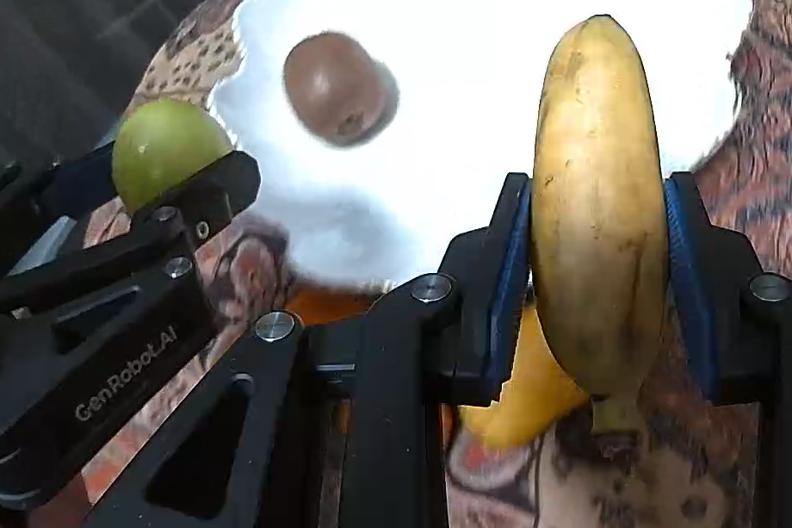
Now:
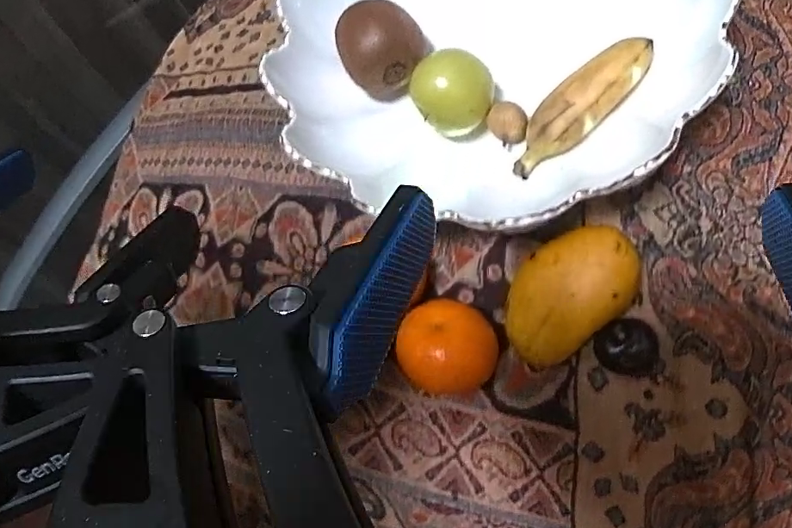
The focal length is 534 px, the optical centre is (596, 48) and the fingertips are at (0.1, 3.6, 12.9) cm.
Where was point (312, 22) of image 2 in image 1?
[267, 52]
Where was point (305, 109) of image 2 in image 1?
[256, 149]
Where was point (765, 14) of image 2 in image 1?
[787, 30]
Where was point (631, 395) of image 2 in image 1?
[598, 486]
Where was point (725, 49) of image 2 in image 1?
[728, 85]
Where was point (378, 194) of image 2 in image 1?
[324, 257]
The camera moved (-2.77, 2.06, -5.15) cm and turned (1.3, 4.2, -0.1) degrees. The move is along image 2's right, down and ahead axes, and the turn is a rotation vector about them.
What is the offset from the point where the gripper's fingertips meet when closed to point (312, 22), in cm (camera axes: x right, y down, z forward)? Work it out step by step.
Match in image 1: (267, 52)
Lens distortion: too large to triangulate
Depth by eye ≈ 31.3 cm
Right of the camera ≈ -18.6 cm
Down from the camera ≈ -1.7 cm
Offset = (right, down, depth) - fingertips = (-18.6, -1.7, 31.3) - (0.1, 3.6, 12.9) = (-18.7, -5.3, 18.4) cm
Would the fingertips close on that exact spot? no
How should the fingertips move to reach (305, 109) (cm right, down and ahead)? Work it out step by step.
Match in image 1: (256, 149)
Lens distortion: too large to triangulate
Depth by eye ≈ 27.0 cm
Right of the camera ≈ -16.6 cm
Down from the camera ≈ 3.5 cm
Offset = (right, down, depth) - fingertips = (-16.6, 3.5, 27.0) - (0.1, 3.6, 12.9) = (-16.7, -0.1, 14.1) cm
Would the fingertips close on that exact spot? no
